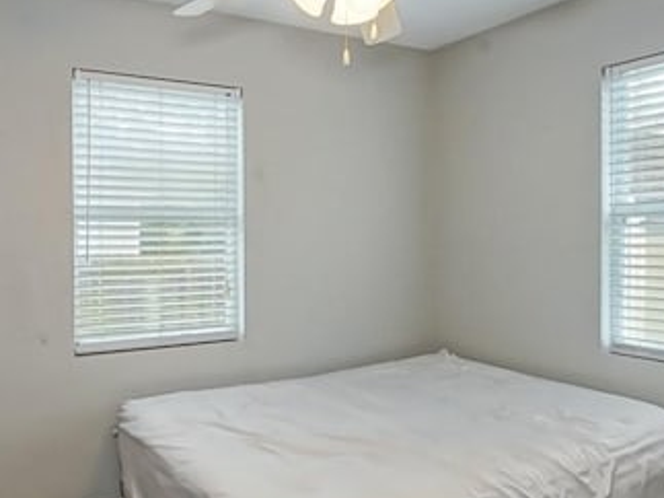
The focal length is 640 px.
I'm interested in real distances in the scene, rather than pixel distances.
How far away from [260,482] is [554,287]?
213cm

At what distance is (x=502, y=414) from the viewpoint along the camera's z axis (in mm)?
2778

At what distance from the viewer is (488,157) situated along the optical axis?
3875 mm

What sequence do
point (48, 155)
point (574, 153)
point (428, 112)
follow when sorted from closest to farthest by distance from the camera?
point (48, 155) < point (574, 153) < point (428, 112)

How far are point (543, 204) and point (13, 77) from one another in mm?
2760

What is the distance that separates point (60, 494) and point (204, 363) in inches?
36.2

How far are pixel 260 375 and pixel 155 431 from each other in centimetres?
104

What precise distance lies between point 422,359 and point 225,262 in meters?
1.32

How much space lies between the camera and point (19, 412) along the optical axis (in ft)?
9.13

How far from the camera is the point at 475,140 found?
13.0 ft

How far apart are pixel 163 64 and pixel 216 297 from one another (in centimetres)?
125

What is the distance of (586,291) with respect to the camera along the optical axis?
3365 mm

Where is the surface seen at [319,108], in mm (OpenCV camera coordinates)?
(-82, -828, 3729)

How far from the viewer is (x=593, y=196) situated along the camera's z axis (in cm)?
333

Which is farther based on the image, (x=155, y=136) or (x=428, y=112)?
(x=428, y=112)

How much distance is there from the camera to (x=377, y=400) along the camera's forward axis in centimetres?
298

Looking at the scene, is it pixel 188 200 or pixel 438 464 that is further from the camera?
pixel 188 200

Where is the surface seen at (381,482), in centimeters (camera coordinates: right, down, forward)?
(15, 72, 202)

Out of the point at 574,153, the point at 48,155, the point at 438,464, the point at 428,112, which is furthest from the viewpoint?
the point at 428,112

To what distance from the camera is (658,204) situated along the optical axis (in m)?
3.09

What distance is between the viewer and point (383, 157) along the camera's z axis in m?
4.03

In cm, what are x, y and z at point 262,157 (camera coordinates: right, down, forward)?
(-40, -51, 350)

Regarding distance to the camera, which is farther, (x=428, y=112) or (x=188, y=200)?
(x=428, y=112)
